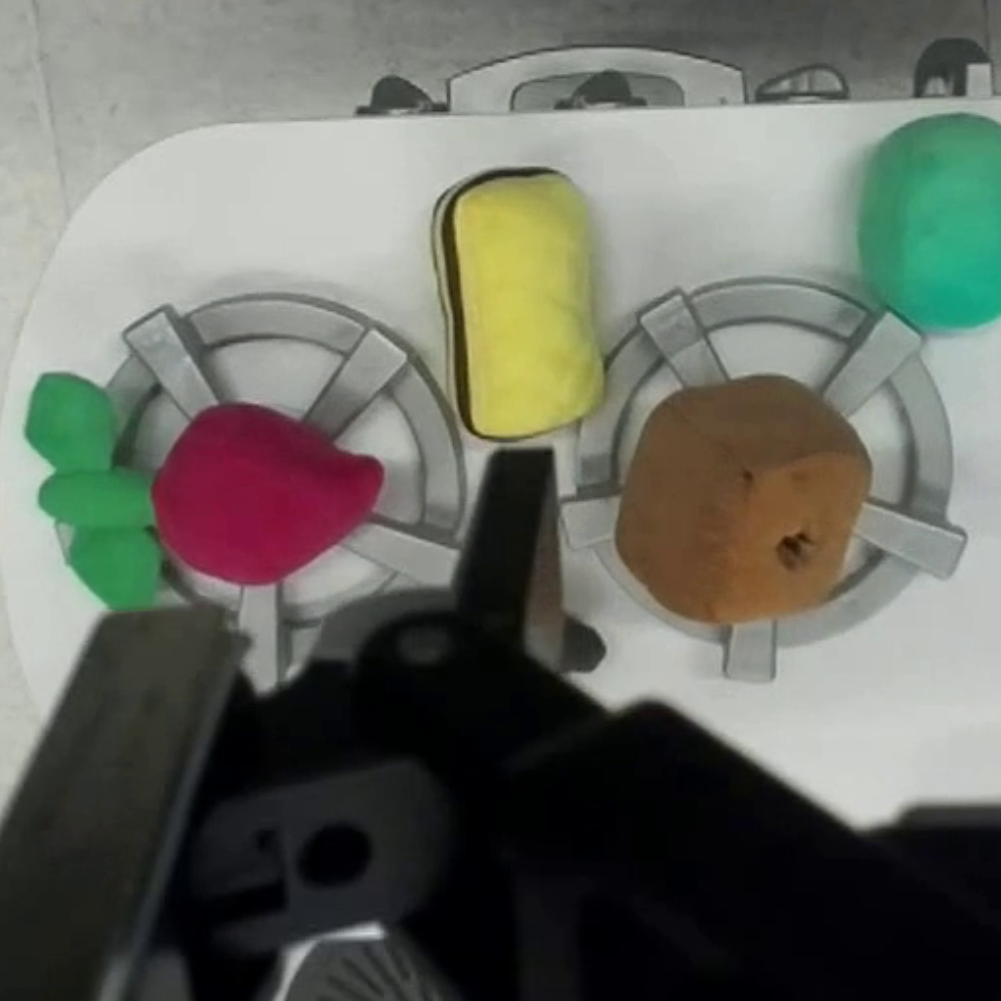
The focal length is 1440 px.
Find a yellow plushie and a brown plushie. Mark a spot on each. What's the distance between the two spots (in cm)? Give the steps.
Yellow plushie: pixel (527, 304), depth ~ 47.5 cm
Brown plushie: pixel (739, 500), depth ~ 46.0 cm
Gap in the image plane ~ 9.4 cm
Depth gap = 47.5 - 46.0 = 1.5 cm
Total distance = sqrt(gap in the image plane**2 + depth gap**2) = sqrt(9.4**2 + 1.5**2) = 9.5 cm
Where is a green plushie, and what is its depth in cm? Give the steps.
Position in the image: (953, 220)
Edge pixels: (953, 114), (953, 332)
Apparent size = 332 - 114 = 218 px
True size ~ 7.5 cm
Depth = focal length * true size / apparent size = 1440 * 7.5 / 218 = 49.5 cm
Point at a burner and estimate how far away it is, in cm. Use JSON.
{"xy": [277, 318], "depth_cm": 51.3}
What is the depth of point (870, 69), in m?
0.95
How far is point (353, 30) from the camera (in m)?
0.94
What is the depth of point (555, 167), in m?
0.51
